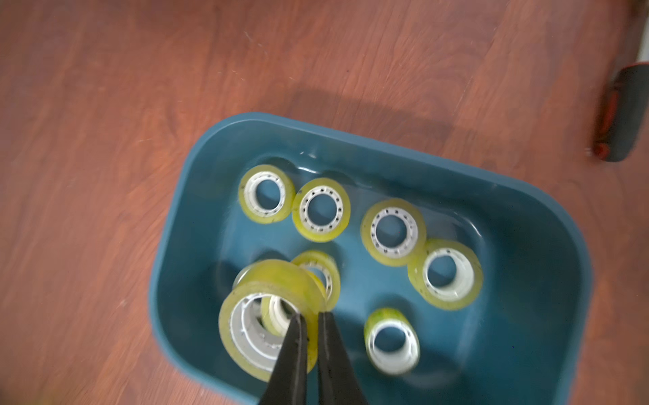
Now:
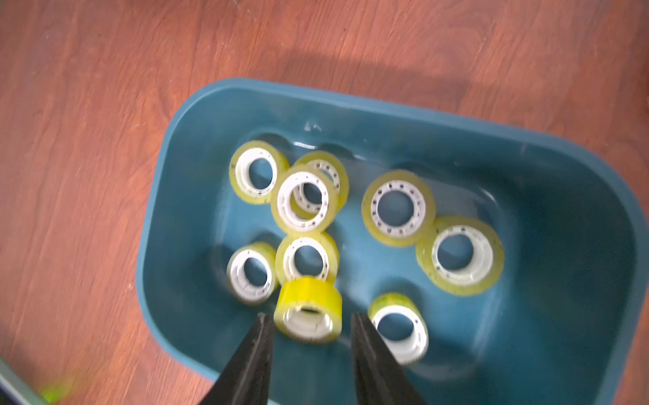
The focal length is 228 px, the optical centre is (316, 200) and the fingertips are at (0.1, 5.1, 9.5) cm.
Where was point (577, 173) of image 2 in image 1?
[536, 208]
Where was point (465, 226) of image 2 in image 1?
[450, 248]
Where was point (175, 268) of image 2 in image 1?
[183, 283]
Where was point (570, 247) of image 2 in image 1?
[533, 269]
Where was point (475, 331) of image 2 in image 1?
[458, 341]
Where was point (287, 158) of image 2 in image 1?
[293, 182]
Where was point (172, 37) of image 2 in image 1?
[184, 60]
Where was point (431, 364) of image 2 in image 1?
[422, 373]
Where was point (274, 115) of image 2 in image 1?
[284, 144]
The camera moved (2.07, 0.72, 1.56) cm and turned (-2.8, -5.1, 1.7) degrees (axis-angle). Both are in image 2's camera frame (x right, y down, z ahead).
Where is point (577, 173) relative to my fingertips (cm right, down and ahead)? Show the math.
In image 1: (536, 208)
Lens distortion: small, but non-square pixels can throw off triangulation
Depth by eye ≈ 10.2 cm
Right of the camera = (x - centre x) * depth / focal length = (577 - 316) * 10.2 / 228 = 11.7 cm
Down from the camera = (y - centre y) * depth / focal length = (173 - 200) * 10.2 / 228 = -1.2 cm
Offset = (right, down, depth) - fingertips = (11.7, -1.2, 10.2) - (0.1, 5.1, 9.5) = (11.6, -6.3, 0.7) cm
Between the fingers? no
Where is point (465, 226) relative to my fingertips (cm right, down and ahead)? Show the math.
In image 1: (450, 248)
Lens distortion: small
Corrected for the turn = (450, 248) rotated by (2.8, 5.1, -1.7) degrees = (479, 234)
Parallax in x = 479 - 465 = 14 px
Pixels from centre = 479 - 316 = 163 px
Depth = (focal length * move right - pixels from centre * move ahead) / parallax = (228 * 2.07 - 163 * 1.56) / 14 = (471.96 - 254.28) / 14 = 217.68 / 14 = 15.5 cm
Right of the camera = (x - centre x) * depth / focal length = (465 - 316) * 15.5 / 228 = 10.1 cm
Down from the camera = (y - centre y) * depth / focal length = (226 - 200) * 15.5 / 228 = 1.8 cm
Offset = (right, down, depth) - fingertips = (10.1, 1.8, 15.5) - (0.1, 5.1, 9.5) = (10.0, -3.3, 6.0) cm
Between the fingers? no
